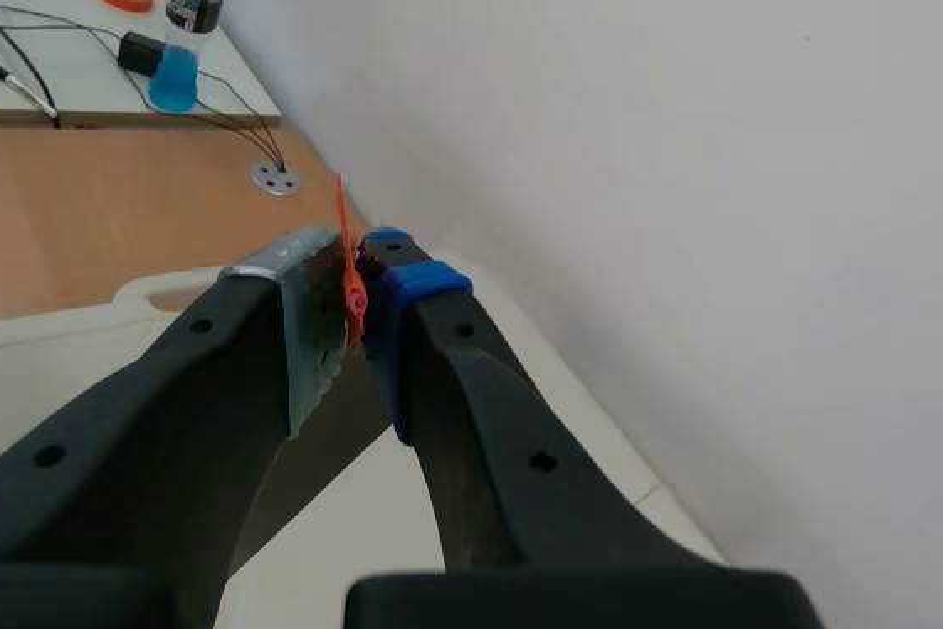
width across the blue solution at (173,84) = 2.3 inches.
